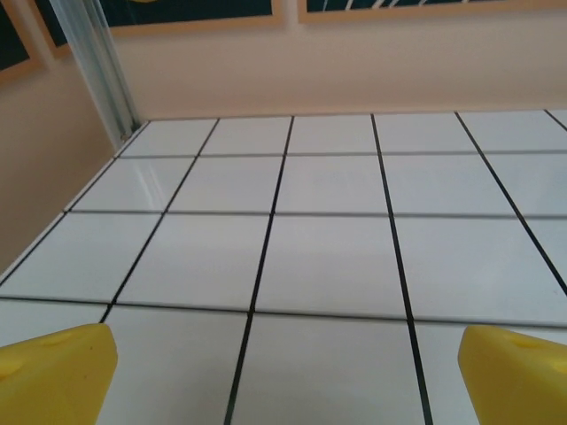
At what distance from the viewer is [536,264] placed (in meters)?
0.238

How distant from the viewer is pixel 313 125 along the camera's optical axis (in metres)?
0.433

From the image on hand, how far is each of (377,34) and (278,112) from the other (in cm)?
15.8

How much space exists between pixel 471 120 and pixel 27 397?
0.461 m

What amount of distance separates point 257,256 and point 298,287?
0.044 m

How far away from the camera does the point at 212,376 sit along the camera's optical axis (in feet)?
0.646

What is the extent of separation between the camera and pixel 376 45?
42.5cm

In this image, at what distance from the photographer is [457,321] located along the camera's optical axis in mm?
210

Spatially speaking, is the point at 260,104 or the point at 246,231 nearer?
the point at 246,231

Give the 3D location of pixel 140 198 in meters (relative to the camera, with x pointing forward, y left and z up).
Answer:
(0.342, 0.138, 0.015)

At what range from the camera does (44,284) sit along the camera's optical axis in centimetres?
26.3

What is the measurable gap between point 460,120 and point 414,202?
0.177 metres

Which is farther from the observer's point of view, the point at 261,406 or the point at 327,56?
the point at 327,56

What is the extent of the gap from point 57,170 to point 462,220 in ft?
1.381

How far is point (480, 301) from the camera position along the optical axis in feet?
0.720

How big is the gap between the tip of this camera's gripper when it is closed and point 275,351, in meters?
0.121

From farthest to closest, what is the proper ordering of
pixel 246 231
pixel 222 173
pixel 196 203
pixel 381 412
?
pixel 222 173
pixel 196 203
pixel 246 231
pixel 381 412

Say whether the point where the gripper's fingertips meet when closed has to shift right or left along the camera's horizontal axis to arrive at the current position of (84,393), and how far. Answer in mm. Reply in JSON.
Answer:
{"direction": "left", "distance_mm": 48}

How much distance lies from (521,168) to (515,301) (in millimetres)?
166

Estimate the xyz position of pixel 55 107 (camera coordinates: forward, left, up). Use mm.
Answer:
(402, 263, 124)

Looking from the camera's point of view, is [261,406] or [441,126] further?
[441,126]

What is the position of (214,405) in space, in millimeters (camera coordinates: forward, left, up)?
(184, 36, -101)

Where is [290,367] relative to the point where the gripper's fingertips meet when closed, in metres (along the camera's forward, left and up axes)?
(0.103, -0.003, -0.052)

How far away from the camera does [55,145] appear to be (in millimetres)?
398

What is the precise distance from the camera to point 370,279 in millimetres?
241

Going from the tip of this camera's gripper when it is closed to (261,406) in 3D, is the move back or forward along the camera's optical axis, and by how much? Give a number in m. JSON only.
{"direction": "forward", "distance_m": 0.088}

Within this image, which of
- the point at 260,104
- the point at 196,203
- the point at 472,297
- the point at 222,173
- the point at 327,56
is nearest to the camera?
the point at 472,297
